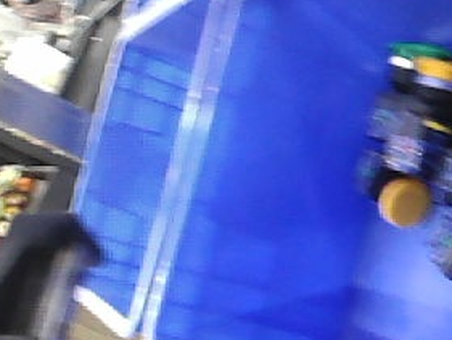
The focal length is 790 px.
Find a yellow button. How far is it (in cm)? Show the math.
Pixel: (404, 202)
Edge pixels: (404, 178), (404, 226)
Apparent span = 226 - 178 = 48 px
True span: about 3.7 cm
Depth = focal length * true span / apparent span = 790 * 3.7 / 48 = 60.9 cm
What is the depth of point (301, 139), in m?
0.629
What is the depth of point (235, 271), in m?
0.615
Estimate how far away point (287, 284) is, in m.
0.637
